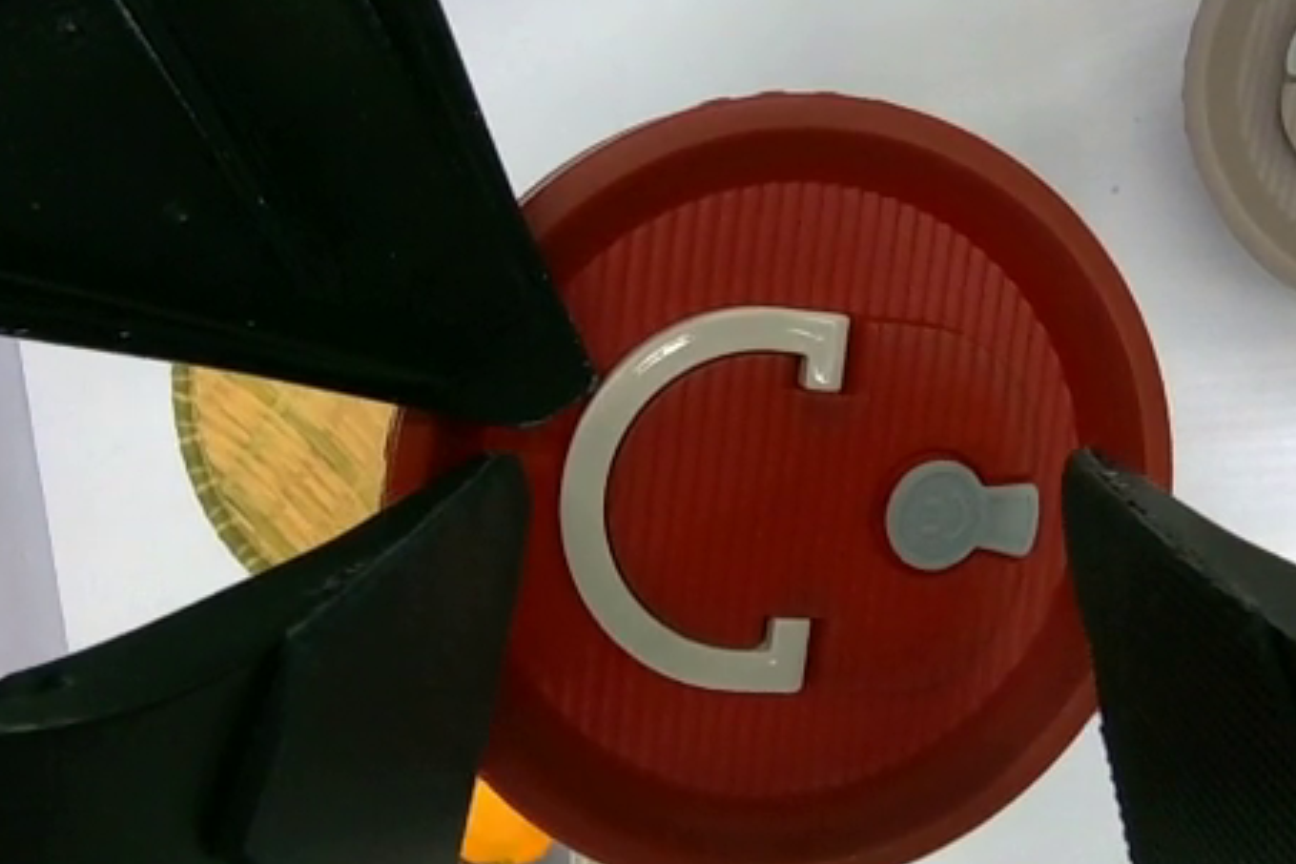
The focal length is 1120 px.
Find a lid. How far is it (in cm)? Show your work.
Location: (799, 656)
Endpoints: (673, 119), (916, 856)
Span in pixels = √((916 − 673)² + (856 − 119)²) = 776 px
Physical span ≈ 11.2 cm
Depth = focal length × physical span / span in pixels = 1120 × 11.2 / 776 = 16.2 cm
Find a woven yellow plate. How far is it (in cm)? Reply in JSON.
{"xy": [284, 462], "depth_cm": 47.4}
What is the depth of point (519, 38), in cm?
42.6
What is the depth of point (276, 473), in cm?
47.5
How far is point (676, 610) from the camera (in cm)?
16.1
